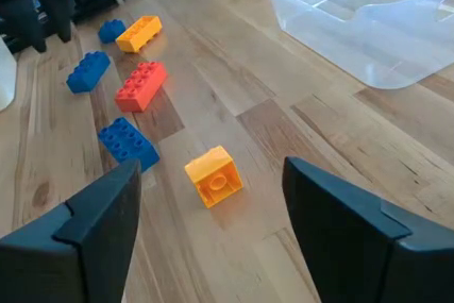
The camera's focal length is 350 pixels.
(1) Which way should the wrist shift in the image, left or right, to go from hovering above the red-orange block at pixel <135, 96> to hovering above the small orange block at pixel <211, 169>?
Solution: right
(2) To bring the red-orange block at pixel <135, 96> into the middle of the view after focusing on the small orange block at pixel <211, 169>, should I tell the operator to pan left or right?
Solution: left
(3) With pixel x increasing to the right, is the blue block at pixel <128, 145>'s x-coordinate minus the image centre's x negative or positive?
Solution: negative
